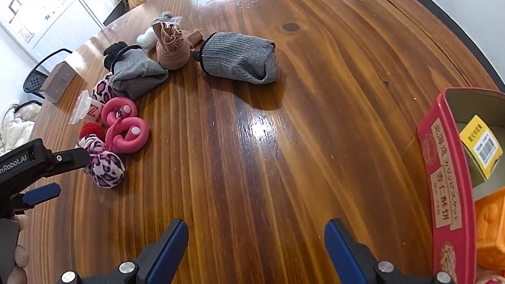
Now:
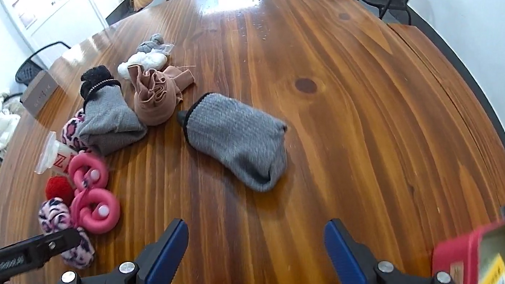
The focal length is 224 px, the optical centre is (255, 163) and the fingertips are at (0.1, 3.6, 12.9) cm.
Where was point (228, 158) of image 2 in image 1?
[234, 65]
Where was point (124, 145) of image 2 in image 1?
[149, 89]
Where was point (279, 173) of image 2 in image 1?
[273, 73]
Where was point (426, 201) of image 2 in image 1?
[401, 92]
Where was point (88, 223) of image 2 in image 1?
[121, 144]
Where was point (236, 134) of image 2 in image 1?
[238, 50]
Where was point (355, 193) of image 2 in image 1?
[337, 87]
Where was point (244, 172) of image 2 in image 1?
[246, 72]
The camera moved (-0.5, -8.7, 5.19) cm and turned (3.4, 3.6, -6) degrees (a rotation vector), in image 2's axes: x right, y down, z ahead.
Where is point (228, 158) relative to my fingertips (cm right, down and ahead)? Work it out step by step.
Match in image 1: (234, 65)
Lens distortion: too large to triangulate
Estimated depth ≈ 16.6 cm
Right of the camera = (x - centre x) × depth / focal length = (228 - 255) × 16.6 / 224 = -2.0 cm
Down from the camera = (y - centre y) × depth / focal length = (158 - 163) × 16.6 / 224 = -0.4 cm
From the fingertips = (right, down, depth) - fingertips = (-2.0, -0.4, 16.6) - (0.1, 3.6, 12.9) = (-2.1, -4.0, 3.7) cm
Between the fingers? no
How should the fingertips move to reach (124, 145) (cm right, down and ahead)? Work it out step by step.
Match in image 1: (149, 89)
Lens distortion: too large to triangulate
Estimated depth ≈ 22.8 cm
Right of the camera ≈ -15.2 cm
Down from the camera ≈ -2.0 cm
From the fingertips = (right, down, depth) - fingertips = (-15.2, -2.0, 22.8) - (0.1, 3.6, 12.9) = (-15.3, -5.6, 9.9) cm
Between the fingers? no
